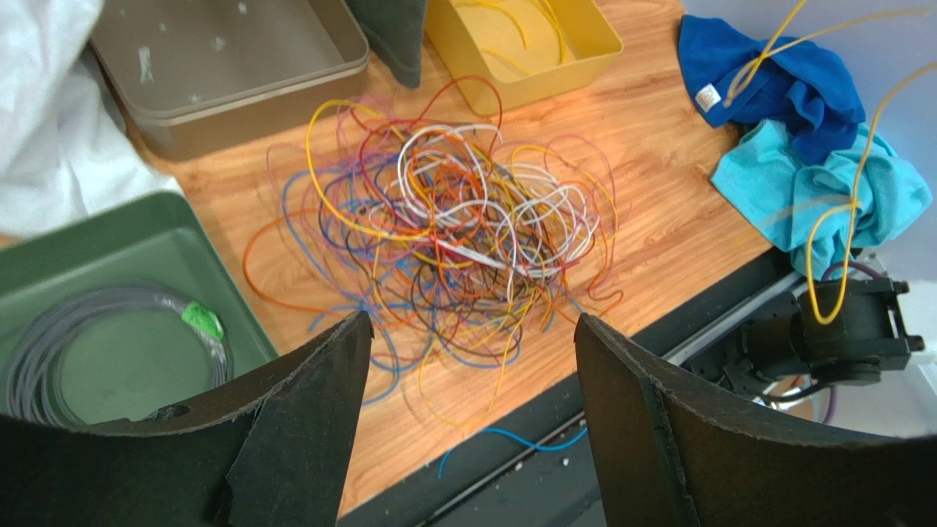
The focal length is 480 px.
> Sideways bump of the grey coil at pixel (28, 357) with the gripper: leading edge is left or right, camera view?
left
> Seen from the wrist camera, if a straight sideways move brings the gripper against the grey coil at pixel (28, 357), which side of the grey coil at pixel (28, 357), right or left, gets touched?
right
